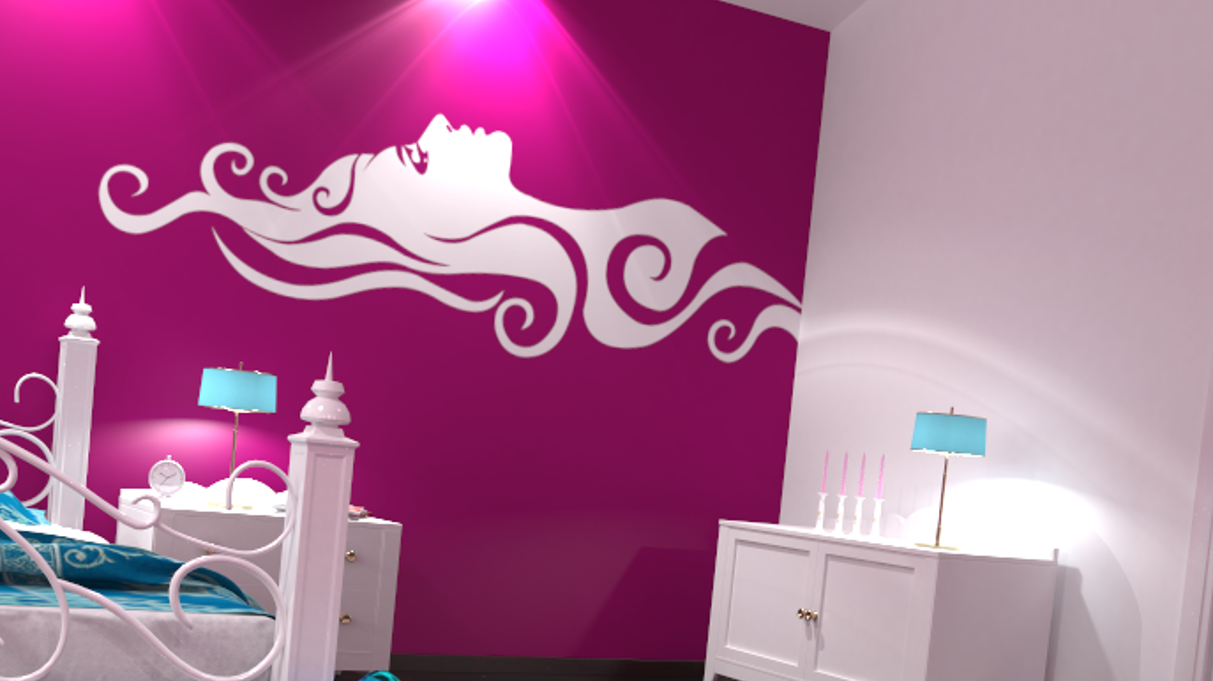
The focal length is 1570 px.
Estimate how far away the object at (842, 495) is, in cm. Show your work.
Opposite edges: (859, 455), (859, 537)
Actual size ≈ 27.5 cm
Size in the image = 537 - 455 = 82 px
Depth = focal length × actual size / size in the image = 1570 × 27.5 / 82 = 526.5 cm
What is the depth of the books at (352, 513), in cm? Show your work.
Opposite edges: (273, 513), (367, 513)
Actual size ≈ 28.7 cm
Size in the image = 367 - 273 = 94 px
Depth = focal length × actual size / size in the image = 1570 × 28.7 / 94 = 479.4 cm
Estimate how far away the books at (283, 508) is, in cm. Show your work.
Opposite edges: (272, 510), (368, 511)
Actual size ≈ 29.5 cm
Size in the image = √((368 - 272)² + (511 - 510)²) = 96 px
Depth = focal length × actual size / size in the image = 1570 × 29.5 / 96 = 482.4 cm
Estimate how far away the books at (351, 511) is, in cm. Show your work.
Opposite edges: (275, 506), (369, 514)
Actual size ≈ 28.7 cm
Size in the image = √((369 - 275)² + (514 - 506)²) = 94 px
Depth = focal length × actual size / size in the image = 1570 × 28.7 / 94 = 479.4 cm
